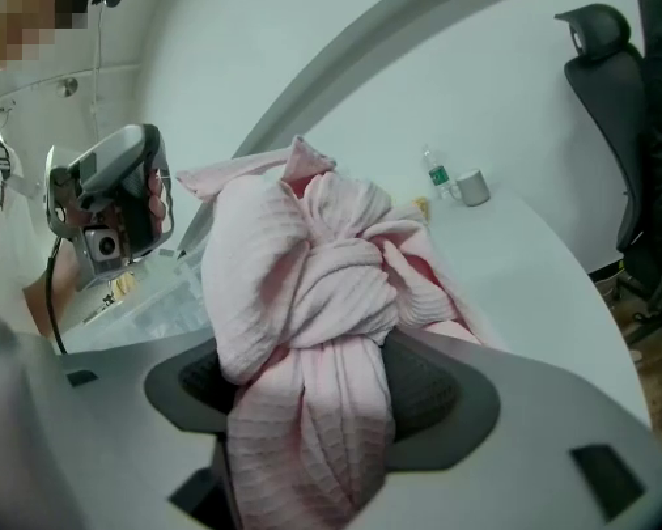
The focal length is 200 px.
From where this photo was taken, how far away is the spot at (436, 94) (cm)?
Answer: Around 53.6 centimetres.
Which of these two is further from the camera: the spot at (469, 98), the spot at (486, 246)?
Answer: The farther one is the spot at (469, 98).
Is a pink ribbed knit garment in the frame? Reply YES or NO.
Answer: YES
